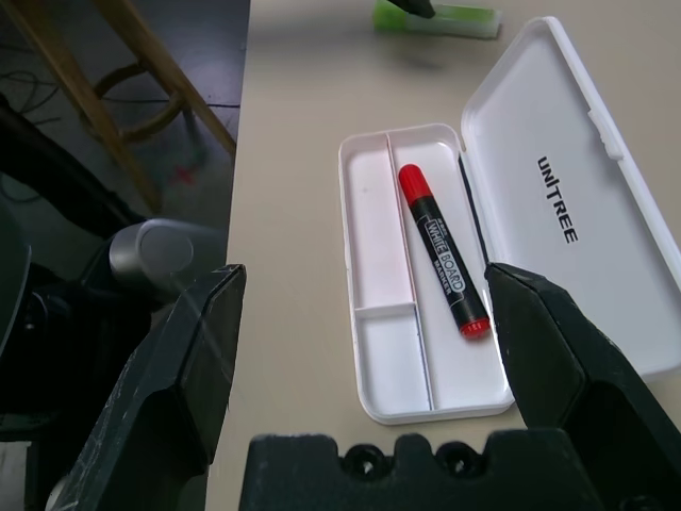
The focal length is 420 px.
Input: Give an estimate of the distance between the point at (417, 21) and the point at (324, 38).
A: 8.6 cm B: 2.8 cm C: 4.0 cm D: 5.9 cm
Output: A
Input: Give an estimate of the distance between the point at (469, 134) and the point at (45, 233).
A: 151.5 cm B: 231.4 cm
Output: A
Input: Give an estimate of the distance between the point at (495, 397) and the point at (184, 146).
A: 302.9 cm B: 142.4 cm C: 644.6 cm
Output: B
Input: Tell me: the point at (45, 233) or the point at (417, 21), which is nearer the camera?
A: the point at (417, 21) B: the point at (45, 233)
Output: A
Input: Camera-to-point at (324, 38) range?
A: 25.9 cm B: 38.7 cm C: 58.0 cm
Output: B
